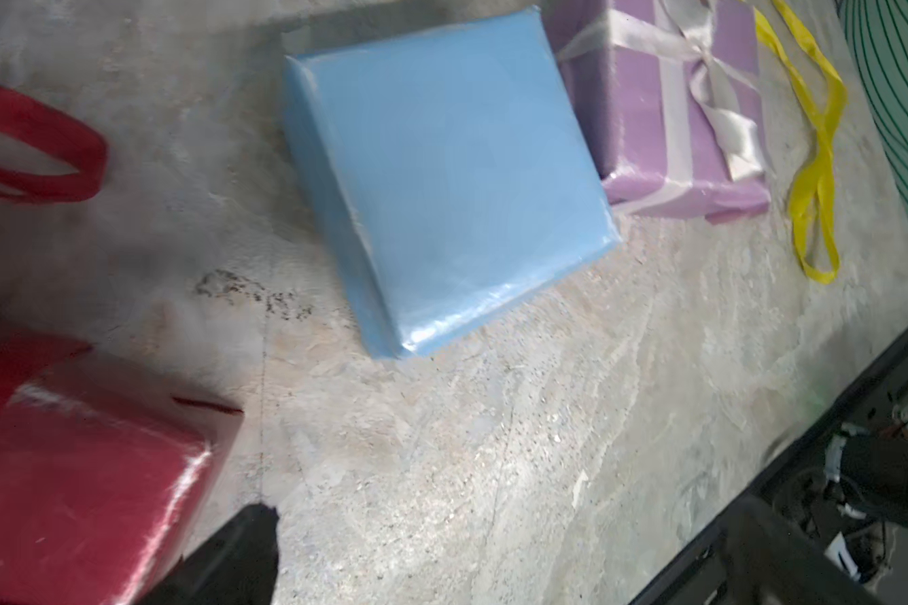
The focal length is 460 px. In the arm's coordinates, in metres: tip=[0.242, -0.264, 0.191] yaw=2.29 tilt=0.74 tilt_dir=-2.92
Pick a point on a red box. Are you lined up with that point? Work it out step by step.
Red box: pixel (55, 519)
Spot straight below the gripper: (372, 403)
Offset right in the image ≈ -0.110 m
Offset up in the image ≈ -0.019 m
Image right, in the arm's axes = (cos(yaw), sin(yaw)) = (cos(2.29), sin(2.29)) = (-0.659, 0.752)
Image up, in the arm's axes = (-sin(yaw), cos(yaw)) = (-0.752, -0.659)
Move = offset right × image right + offset up × image up = -0.110 × (-0.659, 0.752) + (-0.019) × (-0.752, -0.659) = (0.087, -0.070) m
Goal = tip + move = (0.242, -0.264) + (0.087, -0.070) = (0.329, -0.334) m
Length of the move = √(0.087² + (-0.070)²) = 0.112 m
Lined up (within 0.02 m)? 0.112 ≥ 0.02, so no
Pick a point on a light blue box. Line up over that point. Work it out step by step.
Light blue box: pixel (431, 126)
Spot straight below the gripper: (372, 403)
Offset right in the image ≈ 0.009 m
Offset up in the image ≈ 0.125 m
Image right, in the arm's axes = (cos(yaw), sin(yaw)) = (cos(2.29), sin(2.29)) = (-0.659, 0.752)
Image up, in the arm's axes = (-sin(yaw), cos(yaw)) = (-0.752, -0.659)
Move = offset right × image right + offset up × image up = 0.009 × (-0.659, 0.752) + 0.125 × (-0.752, -0.659) = (-0.100, -0.076) m
Goal = tip + move = (0.242, -0.264) + (-0.100, -0.076) = (0.142, -0.340) m
Length of the move = √((-0.100)² + (-0.076)²) = 0.126 m
Already lined up (within 0.02 m)? 0.126 ≥ 0.02, so no
